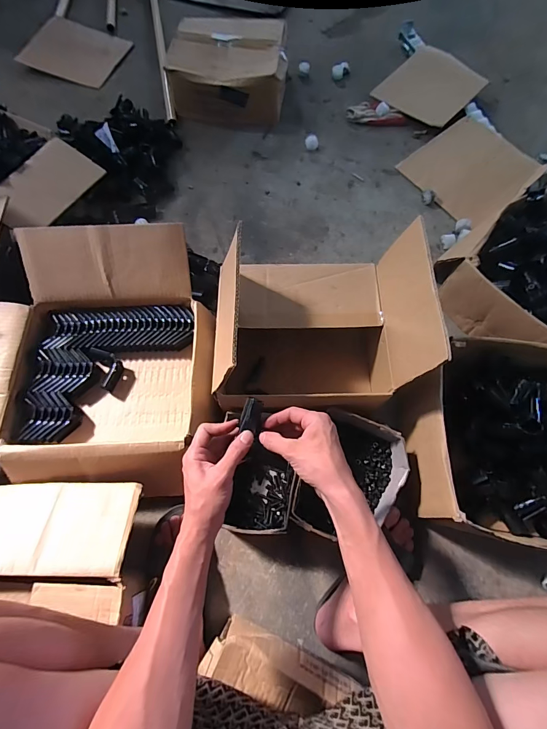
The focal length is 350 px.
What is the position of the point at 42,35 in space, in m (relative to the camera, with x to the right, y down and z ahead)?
(-0.792, -1.126, 1.213)

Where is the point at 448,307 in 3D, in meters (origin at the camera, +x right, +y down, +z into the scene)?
(0.395, -0.129, 0.799)

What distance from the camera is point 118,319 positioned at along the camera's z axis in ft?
2.32

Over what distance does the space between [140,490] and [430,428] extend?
0.50m

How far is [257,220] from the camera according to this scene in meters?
0.93

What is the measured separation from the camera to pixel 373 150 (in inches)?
40.40

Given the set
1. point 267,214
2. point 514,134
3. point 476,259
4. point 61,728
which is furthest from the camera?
point 514,134

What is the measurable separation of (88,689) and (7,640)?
0.273 feet

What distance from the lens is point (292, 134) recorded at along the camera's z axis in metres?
1.06

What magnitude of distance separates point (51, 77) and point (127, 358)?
1.11 m

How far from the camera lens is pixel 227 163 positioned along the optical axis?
39.90 inches

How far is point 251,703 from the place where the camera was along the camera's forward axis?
40.5cm

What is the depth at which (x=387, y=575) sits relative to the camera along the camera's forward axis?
0.34 m

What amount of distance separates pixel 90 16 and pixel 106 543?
1.72 metres

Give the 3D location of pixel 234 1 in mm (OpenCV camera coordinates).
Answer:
(-146, -1361, 1330)

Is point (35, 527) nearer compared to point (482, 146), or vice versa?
point (35, 527)

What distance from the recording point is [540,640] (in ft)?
1.13

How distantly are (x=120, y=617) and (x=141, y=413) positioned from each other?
309mm

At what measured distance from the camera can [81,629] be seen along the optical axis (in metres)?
0.39

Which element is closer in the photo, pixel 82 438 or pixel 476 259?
pixel 82 438

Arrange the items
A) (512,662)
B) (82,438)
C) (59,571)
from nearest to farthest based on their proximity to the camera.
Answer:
(512,662)
(59,571)
(82,438)

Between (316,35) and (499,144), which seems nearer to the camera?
(499,144)

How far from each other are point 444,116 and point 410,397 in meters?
0.87
